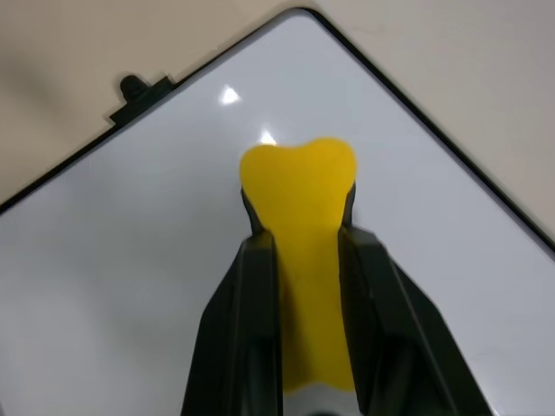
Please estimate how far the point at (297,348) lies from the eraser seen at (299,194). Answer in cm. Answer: ~4 cm
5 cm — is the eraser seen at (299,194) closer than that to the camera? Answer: No
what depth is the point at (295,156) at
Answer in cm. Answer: ~11 cm
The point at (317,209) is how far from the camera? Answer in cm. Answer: ~10 cm
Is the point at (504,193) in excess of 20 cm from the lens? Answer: No
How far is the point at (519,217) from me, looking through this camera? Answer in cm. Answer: ~12 cm
